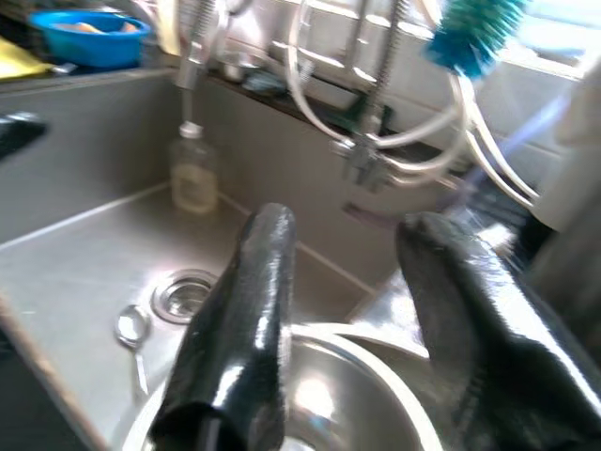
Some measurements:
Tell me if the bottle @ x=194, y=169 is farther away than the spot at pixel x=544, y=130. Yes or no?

Yes

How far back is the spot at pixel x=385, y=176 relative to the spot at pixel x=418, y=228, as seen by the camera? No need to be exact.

With the spot at pixel x=418, y=228 set to zero depth, the spot at pixel x=385, y=176 sits at 28 cm.

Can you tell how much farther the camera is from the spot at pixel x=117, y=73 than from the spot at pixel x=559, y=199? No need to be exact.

Depth-wise, the spot at pixel x=117, y=73 exceeds the spot at pixel x=559, y=199 by 25 cm.

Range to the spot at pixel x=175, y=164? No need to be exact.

Measured from the camera, the spot at pixel x=175, y=164 is 65 cm away.

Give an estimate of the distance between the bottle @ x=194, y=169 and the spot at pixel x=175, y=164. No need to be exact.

Measured in 3D, the distance from the bottle @ x=194, y=169 to the spot at pixel x=175, y=164 is 3 cm.

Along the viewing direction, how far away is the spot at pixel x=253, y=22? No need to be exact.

The camera depth at the spot at pixel x=253, y=22 is 61 cm.

